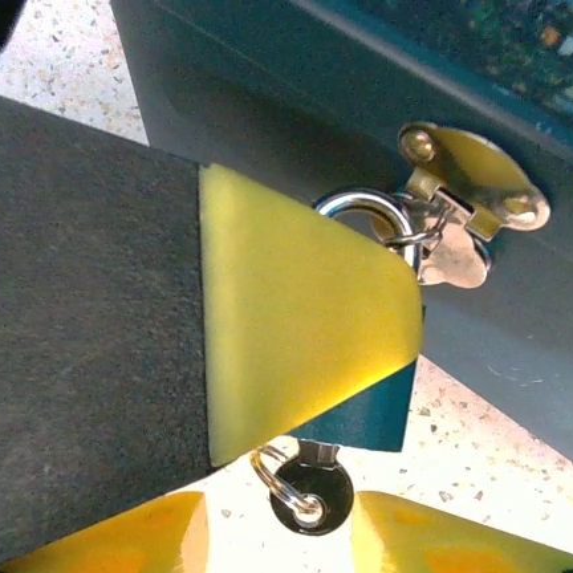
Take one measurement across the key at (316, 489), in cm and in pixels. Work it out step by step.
Physical size ≈ 1.1 cm
Edges: (288, 484), (353, 496)
Apparent size = √((353 − 288)² + (496 − 484)²) = 66 px
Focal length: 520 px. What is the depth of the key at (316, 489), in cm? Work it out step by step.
Depth = focal length × physical size / apparent size = 520 × 1.1 / 66 = 8.7 cm
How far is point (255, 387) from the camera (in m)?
0.061
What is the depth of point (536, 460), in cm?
15.8
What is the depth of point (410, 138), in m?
0.077
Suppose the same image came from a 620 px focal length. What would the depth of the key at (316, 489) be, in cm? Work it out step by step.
Depth = focal length × physical size / apparent size = 620 × 1.1 / 66 = 10.3 cm
